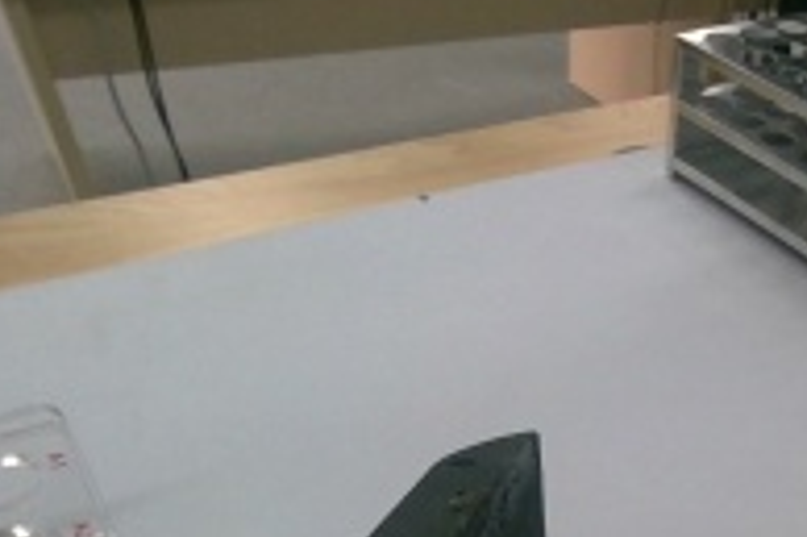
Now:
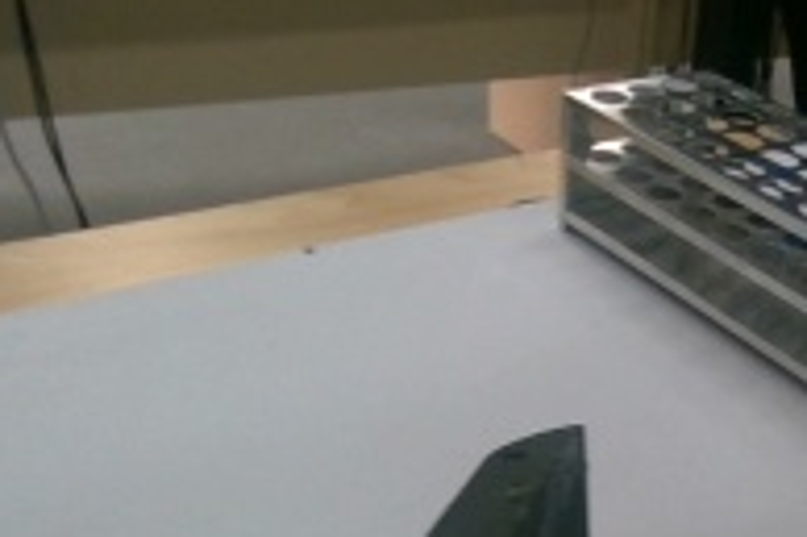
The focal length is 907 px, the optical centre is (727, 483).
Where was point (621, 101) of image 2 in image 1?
[733, 44]
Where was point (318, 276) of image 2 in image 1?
[433, 224]
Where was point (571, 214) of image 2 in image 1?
[679, 160]
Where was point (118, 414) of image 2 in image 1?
[253, 357]
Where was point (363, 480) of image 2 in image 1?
[488, 426]
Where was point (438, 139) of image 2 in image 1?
[518, 90]
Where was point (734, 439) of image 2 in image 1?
out of view
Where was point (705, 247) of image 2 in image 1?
out of view
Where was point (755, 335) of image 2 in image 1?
out of view
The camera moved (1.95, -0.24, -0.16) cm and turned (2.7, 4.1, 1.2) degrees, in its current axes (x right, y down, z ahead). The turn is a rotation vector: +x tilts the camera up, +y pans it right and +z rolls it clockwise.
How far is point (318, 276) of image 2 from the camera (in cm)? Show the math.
Same point in image 1: (433, 224)
Lens distortion: small
Without the rotation = (433, 224) rotated by (-2.7, -4.1, -1.2) degrees = (359, 270)
Parallax in x = 359 − 318 = 41 px
Pixels from centre = 359 − 727 = -368 px
Depth = (focal length × move right − pixels from centre × move ahead) / parallax = (907 × 1.95 − (-368) × (-0.16)) / 41 = (1768.65 − 58.88) / 41 = 1709.77 / 41 = 41.7 cm
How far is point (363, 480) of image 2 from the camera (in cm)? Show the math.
Same point in image 1: (488, 426)
Lens distortion: small
Without the rotation = (488, 426) rotated by (-2.7, -4.1, -1.2) degrees = (417, 474)
Parallax in x = 417 − 363 = 54 px
Pixels from centre = 417 − 727 = -310 px
Depth = (focal length × move right − pixels from centre × move ahead) / parallax = (907 × 1.95 − (-310) × (-0.16)) / 54 = (1768.65 − 49.6) / 54 = 1719.05 / 54 = 31.8 cm
